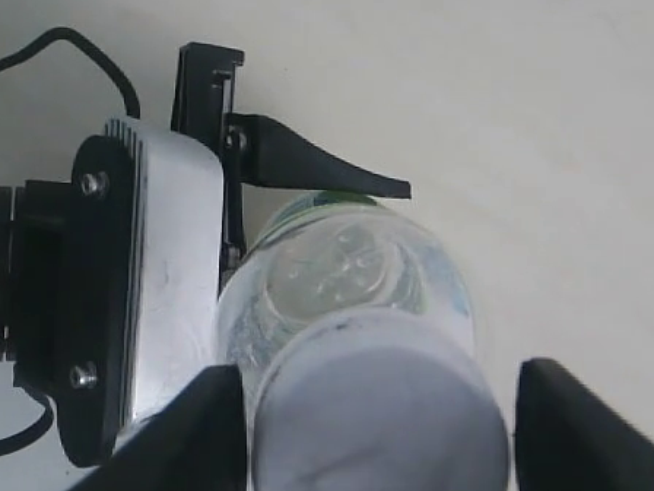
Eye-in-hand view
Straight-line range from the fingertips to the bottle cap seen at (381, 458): 0.019 m.
